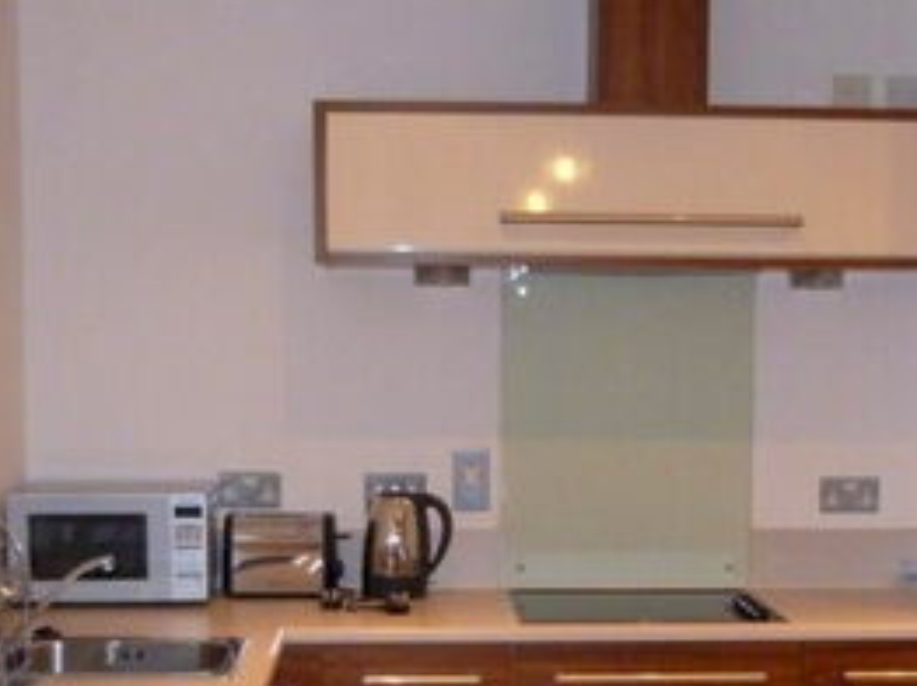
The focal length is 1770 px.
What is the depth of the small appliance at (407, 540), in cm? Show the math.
Edges: (406, 490), (406, 604)
Real size ≈ 26.5 cm
Apparent size = 604 − 490 = 114 px
Depth = focal length × real size ÷ apparent size = 1770 × 26.5 ÷ 114 = 411.4 cm
